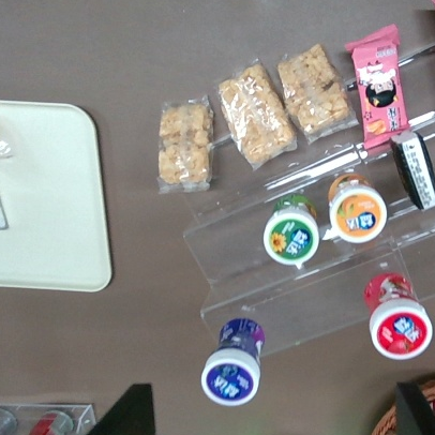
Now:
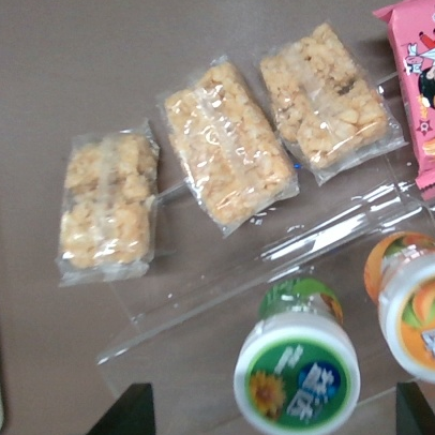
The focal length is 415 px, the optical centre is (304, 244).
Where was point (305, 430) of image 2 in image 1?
[293, 259]
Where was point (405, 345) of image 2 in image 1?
[338, 224]
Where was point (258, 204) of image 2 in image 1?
[273, 152]
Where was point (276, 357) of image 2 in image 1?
[283, 226]
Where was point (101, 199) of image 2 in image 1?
[182, 144]
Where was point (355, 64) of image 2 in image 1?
[333, 73]
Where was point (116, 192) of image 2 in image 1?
[190, 140]
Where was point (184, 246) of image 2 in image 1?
[227, 174]
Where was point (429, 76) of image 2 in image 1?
[371, 87]
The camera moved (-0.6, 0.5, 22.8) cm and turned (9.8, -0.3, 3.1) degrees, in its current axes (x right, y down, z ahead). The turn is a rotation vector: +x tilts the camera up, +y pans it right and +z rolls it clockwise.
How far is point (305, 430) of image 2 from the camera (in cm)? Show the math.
In image 1: (293, 259)
Lens distortion: small
With the camera's turn undone = (293, 259) rotated by (-9.8, 0.3, -3.1) degrees = (298, 332)
Parallax in y = 332 - 430 = -98 px
Pixels from centre = 332 - 244 = 88 px
Depth = (focal length * move down - pixels from centre * move ahead) / parallax = (415 * 0.5 - 88 * 22.8) / (-98) = (207.5 - 2006.4) / (-98) = -1798.9 / (-98) = 18.4 cm
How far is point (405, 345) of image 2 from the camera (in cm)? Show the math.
In image 1: (338, 224)
Lens distortion: small
With the camera's turn undone = (338, 224) rotated by (-9.8, 0.3, -3.1) degrees = (341, 293)
Parallax in x = 341 - 405 = -64 px
Pixels from centre = 341 - 304 = 37 px
Depth = (focal length * move right - pixels from centre * move ahead) / parallax = (415 * (-0.6) - 37 * 22.8) / (-64) = (-249 - 843.6) / (-64) = -1092.6 / (-64) = 17.1 cm
